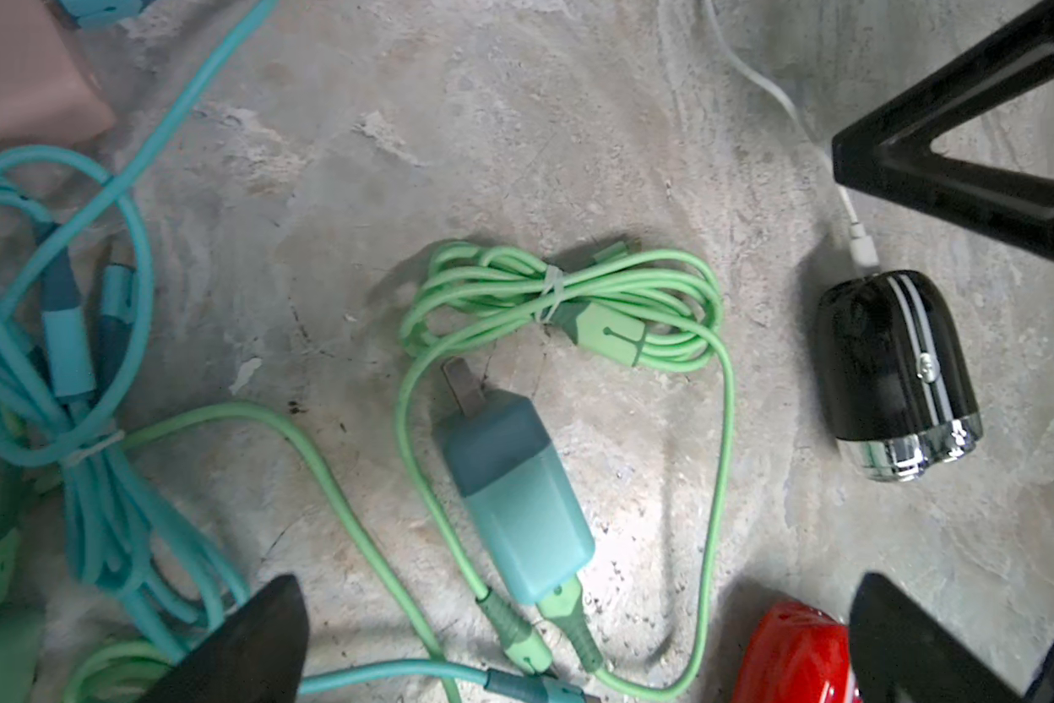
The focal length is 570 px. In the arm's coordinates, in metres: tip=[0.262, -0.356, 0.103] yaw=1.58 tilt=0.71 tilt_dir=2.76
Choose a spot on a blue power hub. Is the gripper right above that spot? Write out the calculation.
Blue power hub: pixel (506, 466)
Where the gripper would land: (511, 519)
Error right in the image ≈ -0.002 m
Error up in the image ≈ 0.012 m
Image right, in the arm's axes = (cos(yaw), sin(yaw)) = (cos(1.58), sin(1.58)) = (-0.009, 1.000)
Image up, in the arm's axes = (-sin(yaw), cos(yaw)) = (-1.000, -0.009)
Move = error right × image right + error up × image up = -0.002 × (-0.009, 1.000) + 0.012 × (-1.000, -0.009) = (-0.012, -0.002) m
New position = tip + move = (0.262, -0.356) + (-0.012, -0.002) = (0.250, -0.358) m
Length of the move = √((-0.012)² + (-0.002)²) = 0.012 m
Lined up (within 0.02 m)? 0.012 < 0.02, so yes
